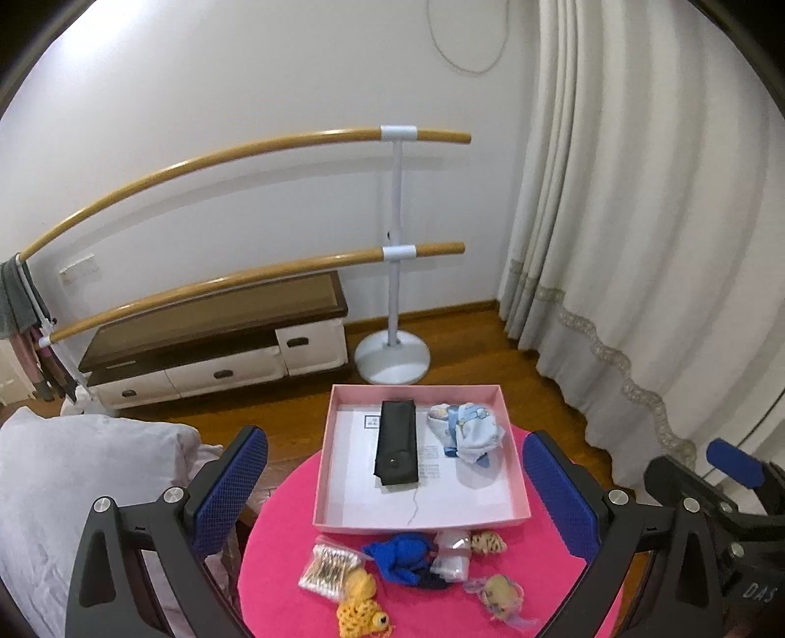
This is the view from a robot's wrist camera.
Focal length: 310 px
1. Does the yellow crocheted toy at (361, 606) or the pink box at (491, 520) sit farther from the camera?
The pink box.
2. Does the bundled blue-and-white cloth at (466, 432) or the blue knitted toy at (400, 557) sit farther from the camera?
The bundled blue-and-white cloth.
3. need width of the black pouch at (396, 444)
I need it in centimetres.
6.1cm.
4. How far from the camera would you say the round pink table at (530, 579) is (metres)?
0.306m.
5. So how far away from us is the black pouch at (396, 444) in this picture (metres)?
0.453m.
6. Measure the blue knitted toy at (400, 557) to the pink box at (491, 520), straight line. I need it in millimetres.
145mm.
